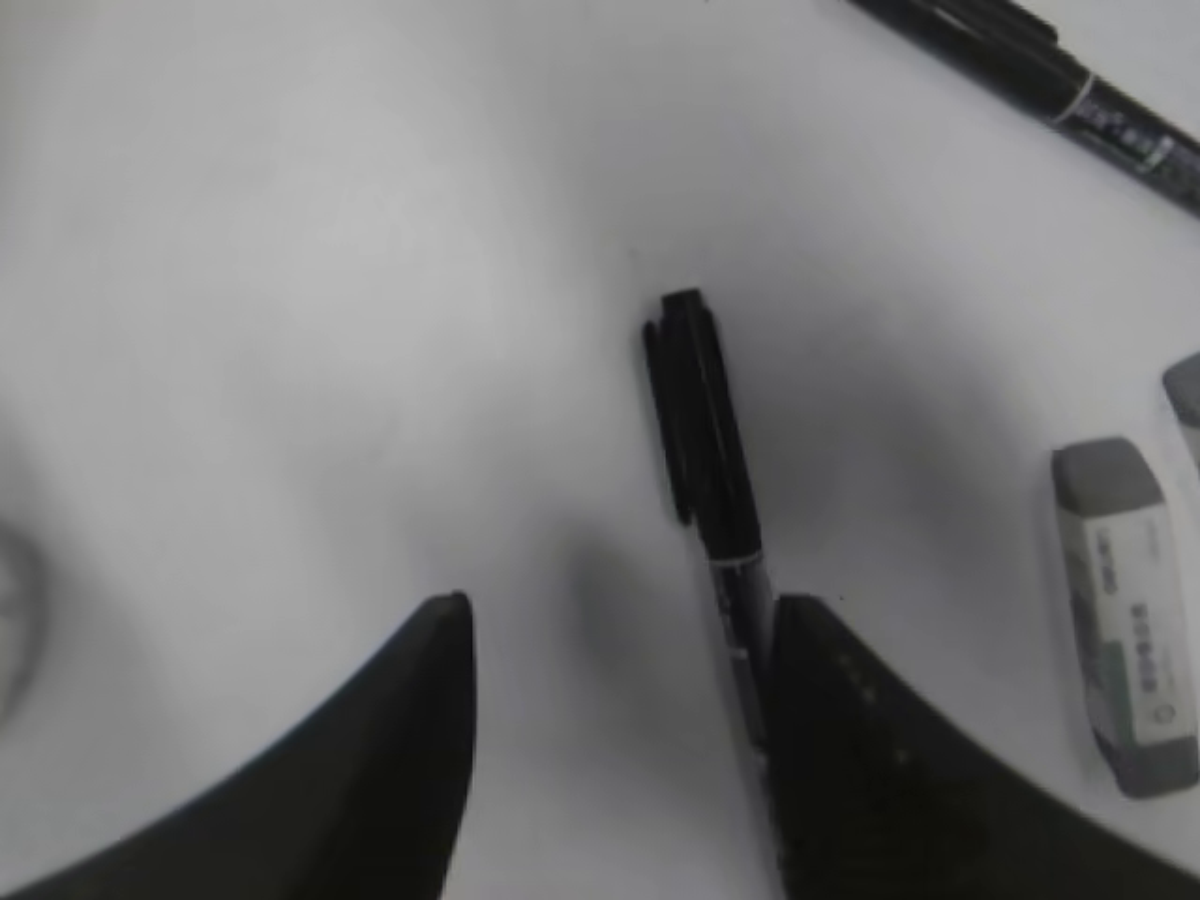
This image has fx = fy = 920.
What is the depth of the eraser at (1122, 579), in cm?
17.3
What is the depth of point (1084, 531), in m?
0.17
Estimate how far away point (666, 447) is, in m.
0.17
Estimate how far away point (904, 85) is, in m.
0.17
